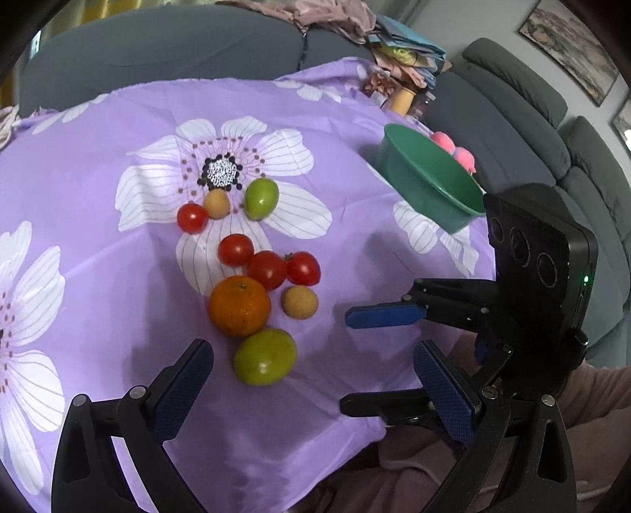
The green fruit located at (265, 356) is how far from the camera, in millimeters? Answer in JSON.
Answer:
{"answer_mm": 132}
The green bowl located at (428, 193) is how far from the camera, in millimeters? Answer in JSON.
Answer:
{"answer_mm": 261}
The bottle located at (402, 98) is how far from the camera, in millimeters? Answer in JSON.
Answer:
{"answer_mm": 670}
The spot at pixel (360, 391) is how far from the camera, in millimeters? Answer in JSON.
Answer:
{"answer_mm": 145}
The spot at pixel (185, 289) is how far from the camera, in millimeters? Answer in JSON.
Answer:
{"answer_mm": 151}
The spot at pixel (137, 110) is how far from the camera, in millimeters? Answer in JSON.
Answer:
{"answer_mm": 233}
